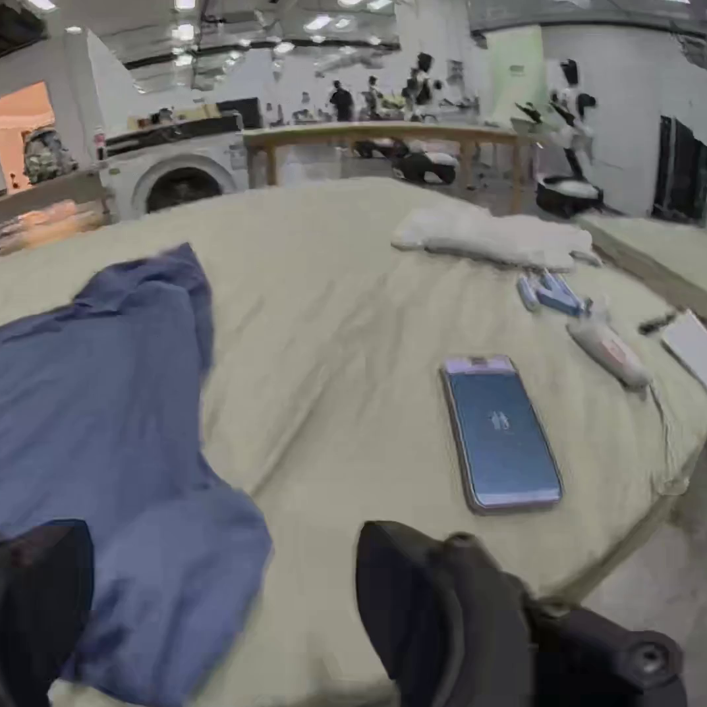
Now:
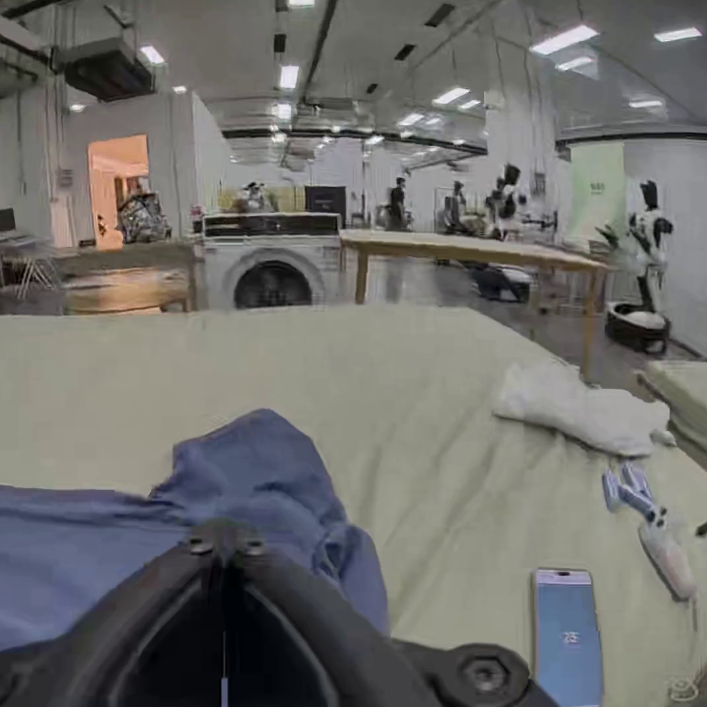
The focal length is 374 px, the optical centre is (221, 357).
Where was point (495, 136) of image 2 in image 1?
[407, 30]
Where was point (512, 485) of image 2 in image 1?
[412, 299]
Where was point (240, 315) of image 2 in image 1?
[149, 215]
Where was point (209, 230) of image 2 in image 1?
[111, 151]
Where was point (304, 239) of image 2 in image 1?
[208, 141]
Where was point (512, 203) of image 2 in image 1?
[427, 90]
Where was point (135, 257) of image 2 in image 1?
[45, 196]
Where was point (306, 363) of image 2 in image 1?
[204, 239]
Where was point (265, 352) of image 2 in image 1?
[165, 239]
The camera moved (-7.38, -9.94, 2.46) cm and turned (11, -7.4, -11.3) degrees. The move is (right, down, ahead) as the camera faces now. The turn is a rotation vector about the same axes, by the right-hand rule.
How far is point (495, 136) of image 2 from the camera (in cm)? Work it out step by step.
Same point in image 1: (407, 30)
Lens distortion: too large to triangulate
Depth by eye ≈ 457.7 cm
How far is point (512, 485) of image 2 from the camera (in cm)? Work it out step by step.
Same point in image 1: (412, 299)
Lens distortion: too large to triangulate
Depth by eye ≈ 34.9 cm
